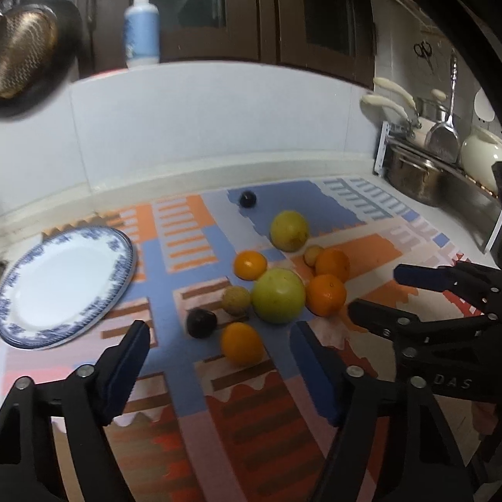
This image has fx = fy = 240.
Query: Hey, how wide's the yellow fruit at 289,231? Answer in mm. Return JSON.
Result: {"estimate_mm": 48}
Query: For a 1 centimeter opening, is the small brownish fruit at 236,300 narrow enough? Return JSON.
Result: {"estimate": false}
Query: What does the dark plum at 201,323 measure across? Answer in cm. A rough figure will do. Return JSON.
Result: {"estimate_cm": 3}
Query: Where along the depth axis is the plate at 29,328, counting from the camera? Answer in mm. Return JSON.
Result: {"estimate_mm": 194}
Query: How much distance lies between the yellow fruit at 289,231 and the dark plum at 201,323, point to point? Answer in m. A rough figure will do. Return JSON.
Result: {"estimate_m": 0.15}
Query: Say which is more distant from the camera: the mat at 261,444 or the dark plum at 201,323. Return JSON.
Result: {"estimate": "dark plum"}
